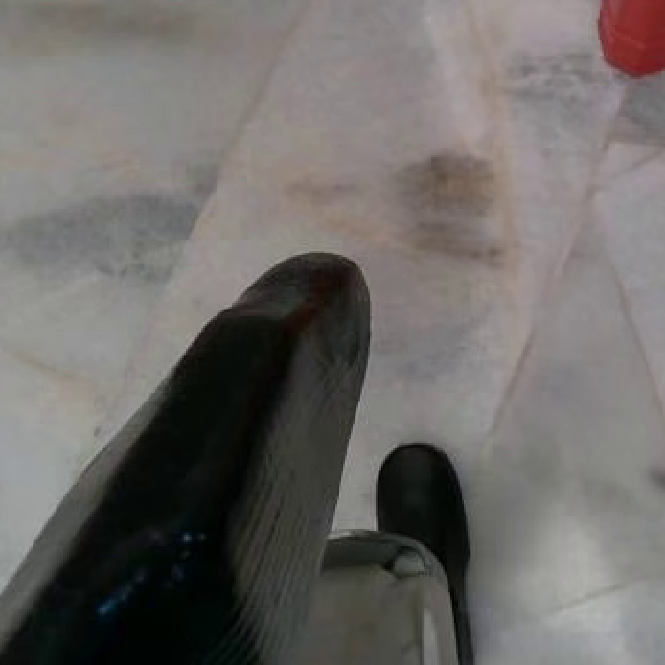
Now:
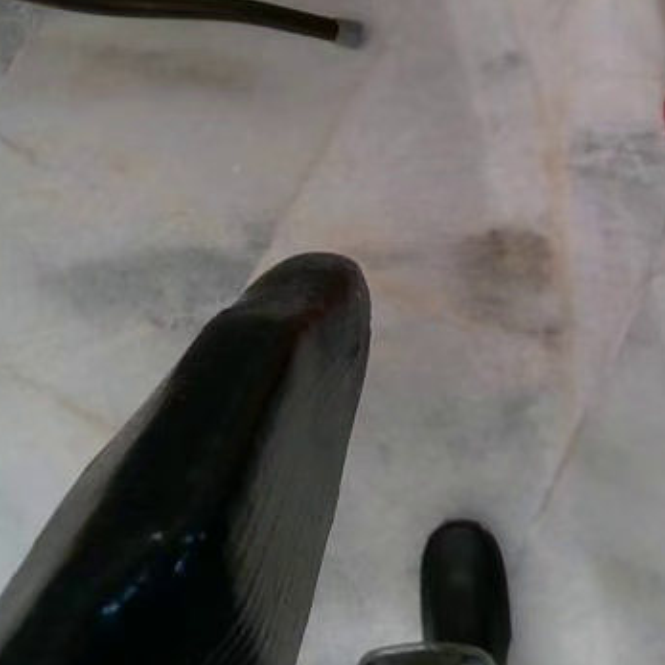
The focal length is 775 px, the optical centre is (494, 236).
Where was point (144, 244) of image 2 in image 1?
[90, 194]
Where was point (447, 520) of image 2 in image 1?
[400, 444]
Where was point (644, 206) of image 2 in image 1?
[583, 124]
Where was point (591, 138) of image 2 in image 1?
[527, 61]
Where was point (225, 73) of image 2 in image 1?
[162, 23]
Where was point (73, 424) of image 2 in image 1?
[28, 375]
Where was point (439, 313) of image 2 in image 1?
[384, 242]
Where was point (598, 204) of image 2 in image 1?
[537, 125]
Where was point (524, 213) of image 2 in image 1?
[463, 139]
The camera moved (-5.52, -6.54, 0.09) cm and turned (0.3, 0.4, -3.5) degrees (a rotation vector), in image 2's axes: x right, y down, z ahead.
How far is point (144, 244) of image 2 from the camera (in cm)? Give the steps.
Match in image 1: (90, 194)
Lens distortion: small
With the camera's turn undone = (90, 194) rotated by (-0.3, -0.4, 3.5) degrees = (86, 173)
Disparity in y = 173 - 244 = -71 px
Pixels from centre = 173 - 236 = -63 px
Depth = (focal length · move down - pixels from centre · move ahead) / disparity = (775 · (-6.54) - (-63) · 0.09) / (-71) = (-5068.5 - (-5.67)) / (-71) = -5062.83 / (-71) = 71.3 cm
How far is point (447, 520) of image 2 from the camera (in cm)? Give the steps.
Match in image 1: (400, 444)
Lens distortion: small
With the camera's turn undone = (400, 444) rotated by (-0.3, -0.4, 3.5) degrees = (382, 442)
Disparity in y = 442 - 520 = -78 px
Pixels from centre = 442 - 236 = 206 px
Depth = (focal length · move down - pixels from centre · move ahead) / disparity = (775 · (-6.54) - 206 · 0.09) / (-78) = (-5068.5 - 18.54) / (-78) = -5087.04 / (-78) = 65.2 cm
